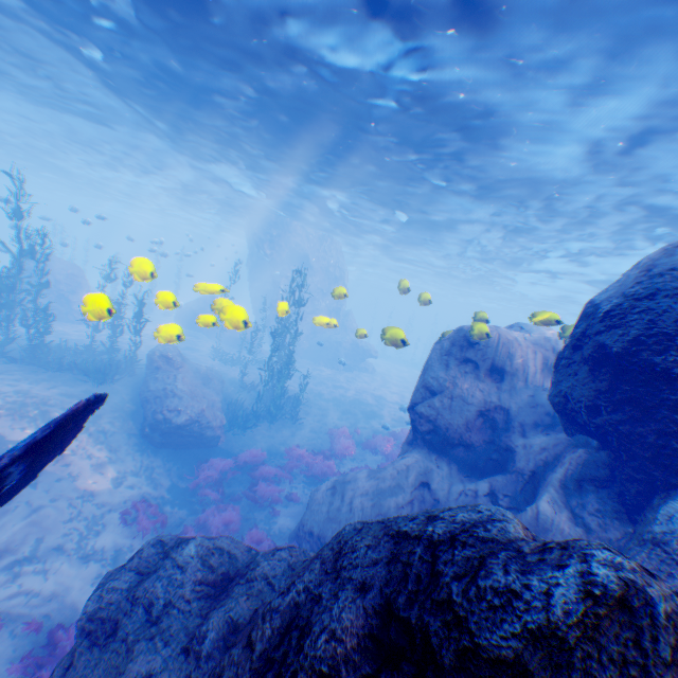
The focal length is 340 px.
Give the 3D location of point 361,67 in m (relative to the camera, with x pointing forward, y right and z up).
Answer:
(9.62, 0.65, 7.72)

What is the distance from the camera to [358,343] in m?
33.4

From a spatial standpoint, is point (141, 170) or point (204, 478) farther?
point (141, 170)

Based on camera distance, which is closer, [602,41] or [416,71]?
[602,41]

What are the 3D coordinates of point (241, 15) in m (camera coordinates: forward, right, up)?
(8.83, -2.55, 8.43)

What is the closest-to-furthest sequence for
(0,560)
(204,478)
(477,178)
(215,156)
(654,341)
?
(654,341)
(0,560)
(204,478)
(477,178)
(215,156)

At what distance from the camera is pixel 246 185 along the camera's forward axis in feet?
80.0

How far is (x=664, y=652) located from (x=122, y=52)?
17.7 m

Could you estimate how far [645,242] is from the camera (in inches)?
663

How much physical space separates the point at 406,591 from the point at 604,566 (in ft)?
3.67

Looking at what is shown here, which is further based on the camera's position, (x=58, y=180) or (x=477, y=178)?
(x=58, y=180)

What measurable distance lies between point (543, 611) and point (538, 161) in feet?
47.5

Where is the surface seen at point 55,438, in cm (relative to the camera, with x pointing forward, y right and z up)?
(391, -327, -114)

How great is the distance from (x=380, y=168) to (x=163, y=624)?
55.9 feet

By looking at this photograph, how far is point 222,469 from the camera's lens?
46.2ft

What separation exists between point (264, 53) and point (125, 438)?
14.1 meters

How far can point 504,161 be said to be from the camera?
12688mm

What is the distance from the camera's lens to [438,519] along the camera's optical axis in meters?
2.61

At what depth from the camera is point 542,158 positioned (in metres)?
11.9

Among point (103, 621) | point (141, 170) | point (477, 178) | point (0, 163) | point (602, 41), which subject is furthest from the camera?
point (0, 163)

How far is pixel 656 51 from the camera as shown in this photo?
23.1 feet

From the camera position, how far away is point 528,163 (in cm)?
1245

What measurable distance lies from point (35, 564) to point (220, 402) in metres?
9.83
